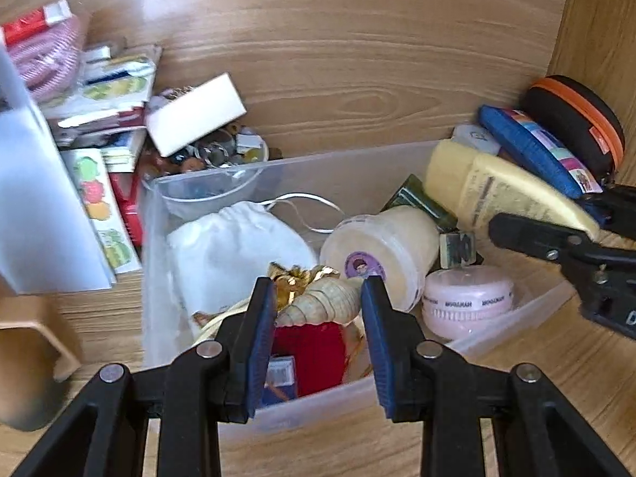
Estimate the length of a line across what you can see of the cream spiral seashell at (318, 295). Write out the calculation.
Physical size ≈ 1.7 cm
Edges: (318, 279), (319, 324)
Apparent size = √((319 - 318)² + (324 - 279)²) = 45 px
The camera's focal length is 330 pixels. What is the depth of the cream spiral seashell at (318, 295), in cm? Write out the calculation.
Depth = focal length × physical size / apparent size = 330 × 1.7 / 45 = 12.5 cm
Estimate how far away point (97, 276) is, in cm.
20.8
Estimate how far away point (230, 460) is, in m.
0.140
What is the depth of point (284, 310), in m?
0.120
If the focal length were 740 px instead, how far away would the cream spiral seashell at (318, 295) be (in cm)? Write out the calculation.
Depth = focal length × physical size / apparent size = 740 × 1.7 / 45 = 28.0 cm
